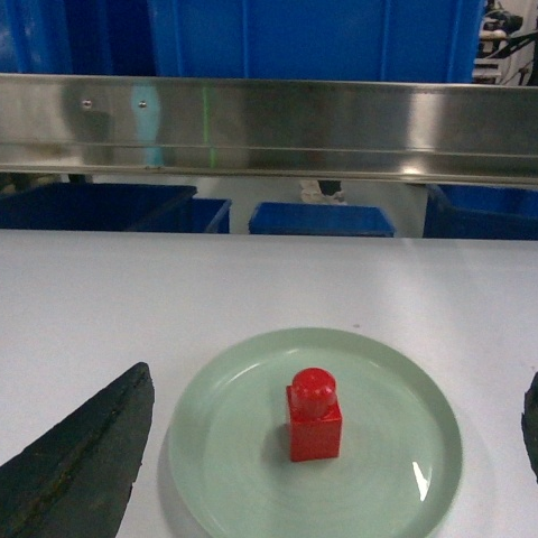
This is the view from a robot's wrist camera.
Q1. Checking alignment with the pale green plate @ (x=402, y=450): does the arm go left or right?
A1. right

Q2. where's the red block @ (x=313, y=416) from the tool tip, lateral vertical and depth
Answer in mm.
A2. left: 2 millimetres / down: 133 millimetres / forward: 112 millimetres

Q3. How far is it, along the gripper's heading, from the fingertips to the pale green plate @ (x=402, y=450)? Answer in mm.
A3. 119 millimetres

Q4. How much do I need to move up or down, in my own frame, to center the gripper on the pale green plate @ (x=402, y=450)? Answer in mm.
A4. down: 171 millimetres

